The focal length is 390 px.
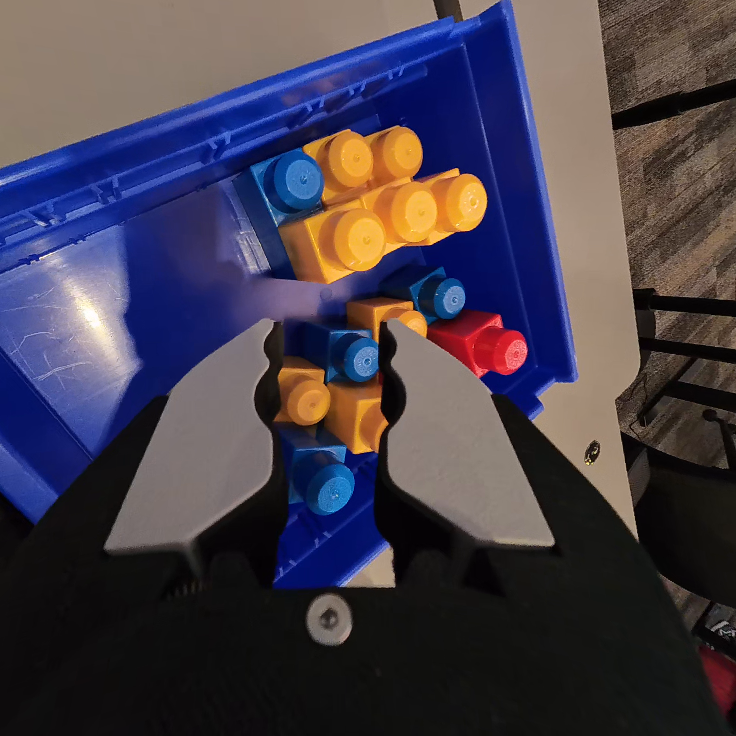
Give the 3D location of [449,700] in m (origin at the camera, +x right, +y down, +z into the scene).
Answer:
(0.009, 0.037, 0.047)

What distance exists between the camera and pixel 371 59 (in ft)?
0.49

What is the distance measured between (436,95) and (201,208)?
14.8 cm

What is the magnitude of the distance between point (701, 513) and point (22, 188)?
118.9 centimetres

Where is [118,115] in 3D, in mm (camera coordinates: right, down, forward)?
(-130, -132, 184)

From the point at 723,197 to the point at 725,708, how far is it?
348.5cm

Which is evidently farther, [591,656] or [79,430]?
[79,430]

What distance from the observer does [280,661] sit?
48 millimetres

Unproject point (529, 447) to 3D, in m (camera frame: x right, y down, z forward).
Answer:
(0.033, 0.016, 0.085)

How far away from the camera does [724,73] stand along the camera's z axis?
1.82 meters

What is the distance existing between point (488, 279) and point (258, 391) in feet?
0.70

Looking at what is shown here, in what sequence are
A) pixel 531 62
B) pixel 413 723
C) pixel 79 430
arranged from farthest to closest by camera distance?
1. pixel 531 62
2. pixel 79 430
3. pixel 413 723

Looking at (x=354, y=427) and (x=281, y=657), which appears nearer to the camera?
(x=281, y=657)

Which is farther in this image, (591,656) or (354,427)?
(354,427)

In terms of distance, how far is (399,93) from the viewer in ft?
0.75

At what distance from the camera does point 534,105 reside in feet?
1.08

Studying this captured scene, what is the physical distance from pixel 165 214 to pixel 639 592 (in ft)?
0.78

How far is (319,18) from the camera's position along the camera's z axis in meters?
0.22

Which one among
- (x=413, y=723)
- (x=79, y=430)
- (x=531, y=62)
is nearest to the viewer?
(x=413, y=723)

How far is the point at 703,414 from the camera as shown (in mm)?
2473

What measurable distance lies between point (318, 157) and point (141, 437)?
0.18 m

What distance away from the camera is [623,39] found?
142.1 cm

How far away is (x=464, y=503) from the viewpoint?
7.3cm
